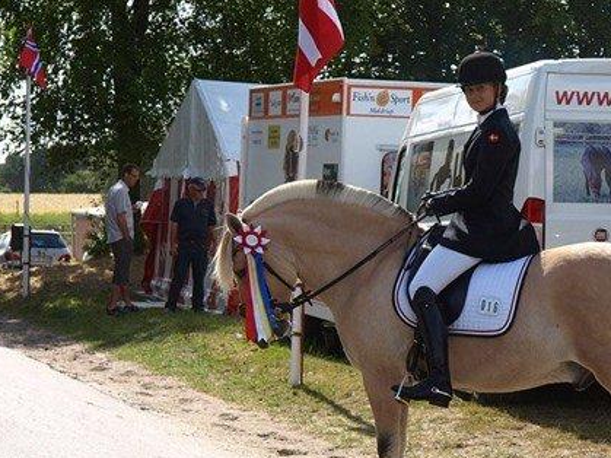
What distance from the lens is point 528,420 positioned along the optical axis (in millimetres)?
13319

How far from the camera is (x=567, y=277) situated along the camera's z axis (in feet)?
28.5

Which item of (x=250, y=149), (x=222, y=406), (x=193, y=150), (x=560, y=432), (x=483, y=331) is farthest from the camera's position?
(x=193, y=150)

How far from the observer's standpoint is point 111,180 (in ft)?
157

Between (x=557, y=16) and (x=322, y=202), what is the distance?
31.4 meters

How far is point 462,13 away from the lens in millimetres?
41169

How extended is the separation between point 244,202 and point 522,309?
1464cm

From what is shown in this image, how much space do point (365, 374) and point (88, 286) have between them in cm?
2075

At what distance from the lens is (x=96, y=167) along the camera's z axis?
130 feet

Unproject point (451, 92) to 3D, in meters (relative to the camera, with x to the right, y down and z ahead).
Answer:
(1.48, -1.38, 15.53)

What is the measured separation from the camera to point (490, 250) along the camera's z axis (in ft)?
29.0

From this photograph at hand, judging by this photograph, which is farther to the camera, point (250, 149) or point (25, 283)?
point (25, 283)

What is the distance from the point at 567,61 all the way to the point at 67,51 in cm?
2448

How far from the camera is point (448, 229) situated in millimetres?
9031

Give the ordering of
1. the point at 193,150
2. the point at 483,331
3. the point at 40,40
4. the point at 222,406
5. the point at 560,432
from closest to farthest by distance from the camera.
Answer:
the point at 483,331 < the point at 560,432 < the point at 222,406 < the point at 193,150 < the point at 40,40

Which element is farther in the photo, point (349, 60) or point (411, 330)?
point (349, 60)

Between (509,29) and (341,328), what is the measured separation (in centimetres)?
3317

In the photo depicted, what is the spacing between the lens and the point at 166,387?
1691cm

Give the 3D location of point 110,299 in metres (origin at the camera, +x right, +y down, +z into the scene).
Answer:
(-3.34, 1.21, 26.17)

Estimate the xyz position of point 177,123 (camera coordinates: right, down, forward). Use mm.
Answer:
(-2361, -1945, 28260)

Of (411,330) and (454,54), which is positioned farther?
(454,54)

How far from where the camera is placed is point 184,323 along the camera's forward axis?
22072 millimetres

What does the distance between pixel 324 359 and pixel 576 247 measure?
32.2ft
